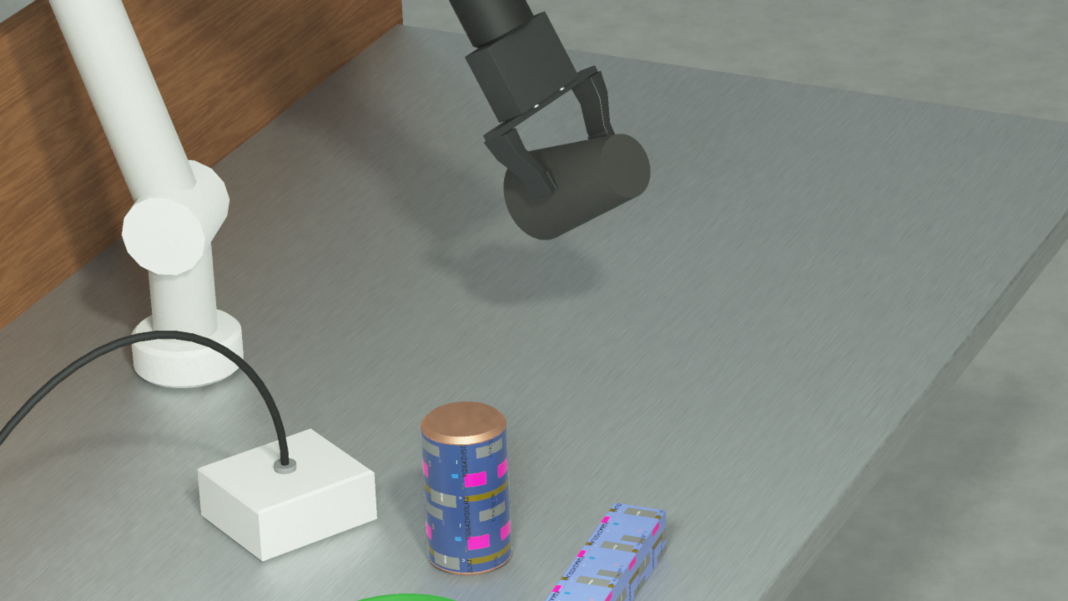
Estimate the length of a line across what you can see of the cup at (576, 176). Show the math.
Physical span ~ 12.6 cm
Edges: (509, 210), (640, 145)
Span in the image = sqrt((640 - 509)**2 + (210 - 145)**2) = 146 px
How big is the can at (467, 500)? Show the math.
Physical span ~ 13.4 cm
Edges: (462, 401), (471, 575)
Span in the image = sqrt((471 - 462)**2 + (575 - 401)**2) = 174 px
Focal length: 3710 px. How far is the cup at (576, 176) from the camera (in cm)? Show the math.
Distance from the camera = focal length * physical span / span in the image = 3710 * 12.6 / 146 = 320.2 cm
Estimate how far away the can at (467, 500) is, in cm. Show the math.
Distance from the camera = focal length * physical span / span in the image = 3710 * 13.4 / 174 = 285.7 cm
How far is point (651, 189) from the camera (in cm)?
351.0
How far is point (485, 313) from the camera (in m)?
3.287
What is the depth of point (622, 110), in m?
3.682
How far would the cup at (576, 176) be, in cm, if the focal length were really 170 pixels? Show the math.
Distance from the camera = focal length * physical span / span in the image = 170 * 12.6 / 146 = 14.7 cm
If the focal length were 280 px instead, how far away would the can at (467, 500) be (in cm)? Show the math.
Distance from the camera = focal length * physical span / span in the image = 280 * 13.4 / 174 = 21.6 cm
